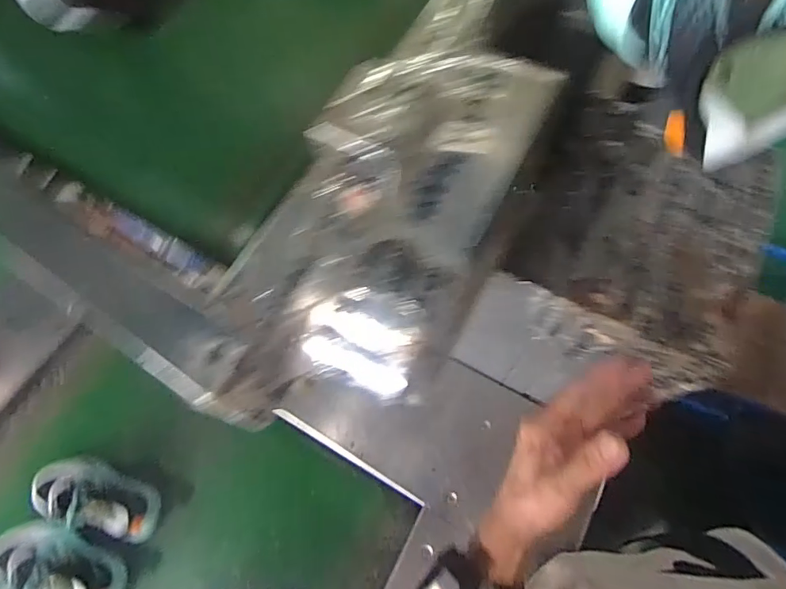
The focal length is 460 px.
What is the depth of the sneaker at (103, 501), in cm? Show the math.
Edges: (32, 478), (159, 521)
Physical size across the view ≈ 22.9 cm
Apparent size = √((159 − 32)² + (521 − 478)²) = 134 px
Distance = focal length × physical size / apparent size = 460 × 22.9 / 134 = 78.6 cm
